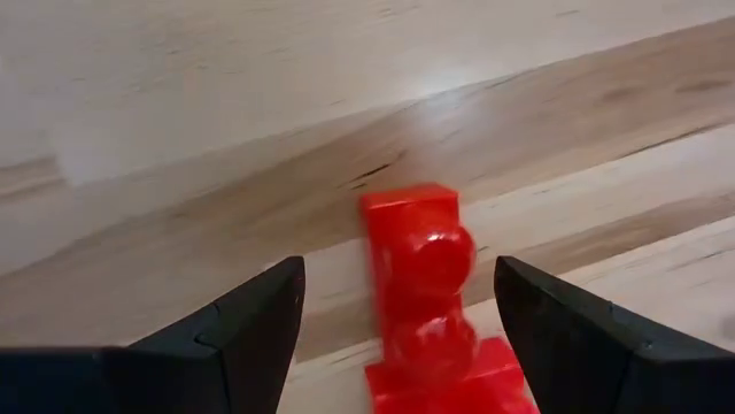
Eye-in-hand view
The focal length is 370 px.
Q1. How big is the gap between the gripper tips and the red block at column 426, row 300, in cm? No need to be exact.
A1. 2 cm.

